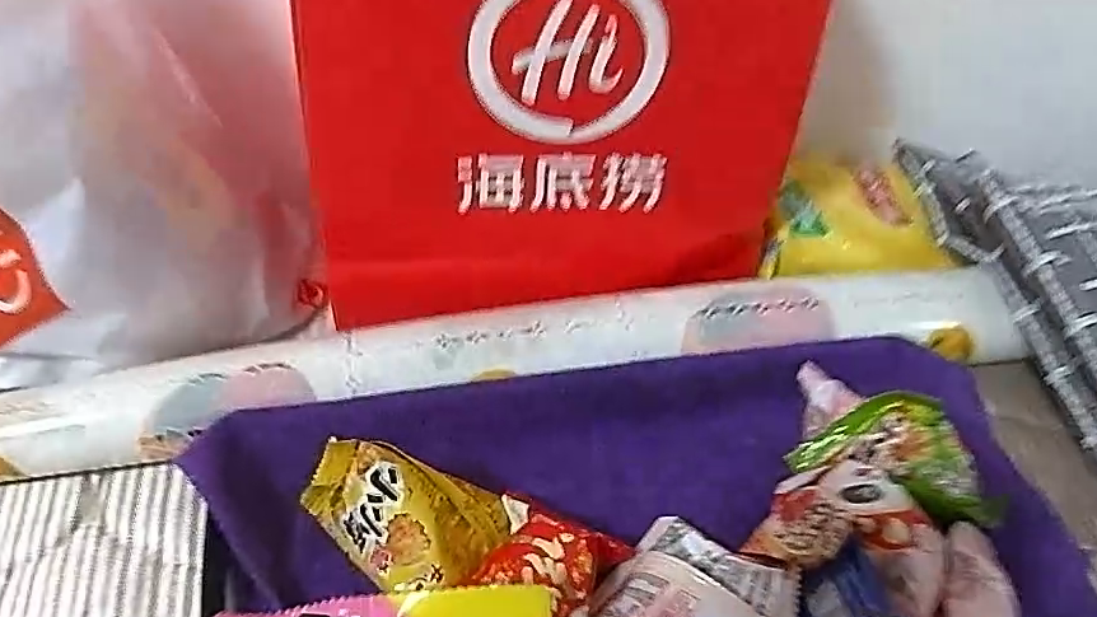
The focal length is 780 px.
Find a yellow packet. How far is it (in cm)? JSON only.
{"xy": [406, 522], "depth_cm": 25.8}
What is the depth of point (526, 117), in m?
0.319
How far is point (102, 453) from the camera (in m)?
0.296
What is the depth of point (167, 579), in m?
0.281
